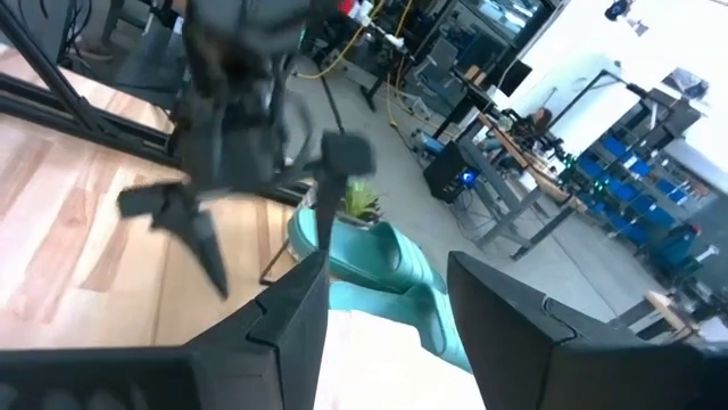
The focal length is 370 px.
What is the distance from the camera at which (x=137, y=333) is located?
0.434m

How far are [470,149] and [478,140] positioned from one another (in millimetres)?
231

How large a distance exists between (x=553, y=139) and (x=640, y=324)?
1997mm

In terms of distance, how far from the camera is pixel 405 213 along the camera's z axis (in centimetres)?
310.6

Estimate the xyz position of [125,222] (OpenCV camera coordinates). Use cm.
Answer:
(-34.2, 2.9, 53.2)

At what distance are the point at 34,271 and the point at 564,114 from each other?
4.670 meters

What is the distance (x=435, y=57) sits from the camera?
483.5cm

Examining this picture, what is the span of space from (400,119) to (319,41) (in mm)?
1406

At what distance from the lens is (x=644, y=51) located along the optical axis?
4543 mm

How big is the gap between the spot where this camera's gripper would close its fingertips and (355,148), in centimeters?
17.6

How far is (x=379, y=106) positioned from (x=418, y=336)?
15.328ft

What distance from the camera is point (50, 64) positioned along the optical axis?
52.6 centimetres

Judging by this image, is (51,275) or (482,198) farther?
(482,198)

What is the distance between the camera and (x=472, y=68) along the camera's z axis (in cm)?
424.9

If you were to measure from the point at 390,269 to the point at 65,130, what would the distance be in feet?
1.824

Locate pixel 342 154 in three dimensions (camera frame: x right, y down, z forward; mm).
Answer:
(-14, -35, 271)

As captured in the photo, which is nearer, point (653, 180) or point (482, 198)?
point (482, 198)

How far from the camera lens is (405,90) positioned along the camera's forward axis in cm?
511.3

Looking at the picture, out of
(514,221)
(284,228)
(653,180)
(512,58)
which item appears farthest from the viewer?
(653,180)

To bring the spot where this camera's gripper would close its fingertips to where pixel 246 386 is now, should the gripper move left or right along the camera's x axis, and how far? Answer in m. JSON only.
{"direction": "left", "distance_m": 0.024}

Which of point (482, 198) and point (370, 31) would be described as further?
point (370, 31)

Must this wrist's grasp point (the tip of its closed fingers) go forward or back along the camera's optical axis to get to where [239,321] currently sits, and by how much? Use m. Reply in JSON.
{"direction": "back", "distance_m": 0.045}

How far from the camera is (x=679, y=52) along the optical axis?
4475 mm

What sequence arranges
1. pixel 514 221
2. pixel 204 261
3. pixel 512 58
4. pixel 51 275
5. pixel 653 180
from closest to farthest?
pixel 204 261 < pixel 51 275 < pixel 514 221 < pixel 512 58 < pixel 653 180

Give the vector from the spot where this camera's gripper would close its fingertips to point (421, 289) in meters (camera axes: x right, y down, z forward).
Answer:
(0.066, 0.094, 0.373)

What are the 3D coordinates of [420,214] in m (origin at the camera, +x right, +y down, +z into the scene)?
(0.506, 0.102, 3.243)

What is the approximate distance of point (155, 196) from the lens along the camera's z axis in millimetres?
256
